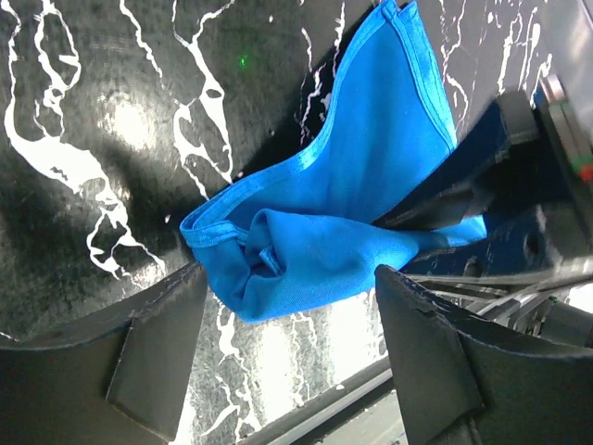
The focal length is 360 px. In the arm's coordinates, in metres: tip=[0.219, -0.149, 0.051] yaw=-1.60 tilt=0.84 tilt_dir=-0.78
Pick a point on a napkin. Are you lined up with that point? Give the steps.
Napkin: at (324, 232)
Going straight down, the gripper lands at: (293, 272)
Error right in the image ≈ 0.021 m
Error up in the image ≈ 0.013 m
Image right, in the arm's axes = (cos(yaw), sin(yaw)) = (cos(-1.60), sin(-1.60)) = (-0.029, -1.000)
Image up, in the arm's axes = (-sin(yaw), cos(yaw)) = (1.000, -0.029)
Move = error right × image right + error up × image up = 0.021 × (-0.029, -1.000) + 0.013 × (1.000, -0.029) = (0.012, -0.021) m
New position = tip + move = (0.219, -0.149) + (0.012, -0.021) = (0.231, -0.170) m
Distance to move = √(0.012² + (-0.021)²) = 0.024 m
Lined up (within 0.02 m)? 0.024 ≥ 0.02, so no
